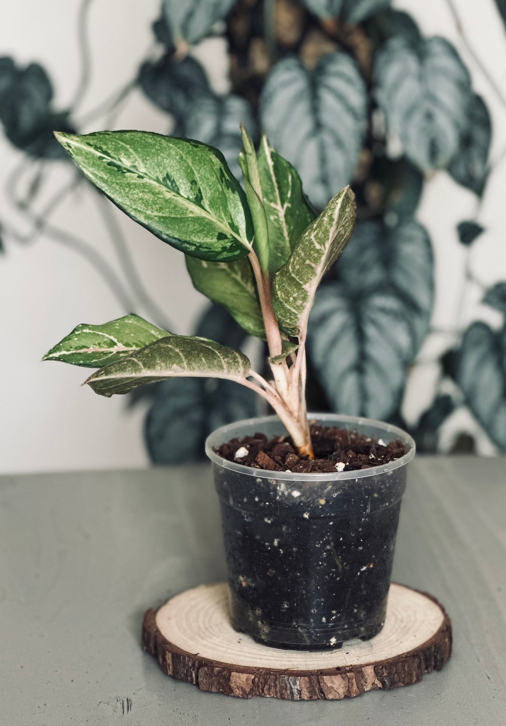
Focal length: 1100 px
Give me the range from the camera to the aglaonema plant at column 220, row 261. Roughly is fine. It's 60 cm away.
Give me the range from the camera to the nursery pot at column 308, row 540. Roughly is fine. It's 59 cm away.
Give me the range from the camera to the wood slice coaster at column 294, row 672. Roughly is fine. It's 58 cm away.
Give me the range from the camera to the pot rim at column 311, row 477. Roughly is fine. It's 58 cm away.
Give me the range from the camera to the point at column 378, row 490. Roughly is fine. It's 59 cm away.
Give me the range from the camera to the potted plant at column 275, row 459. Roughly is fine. It's 61 cm away.
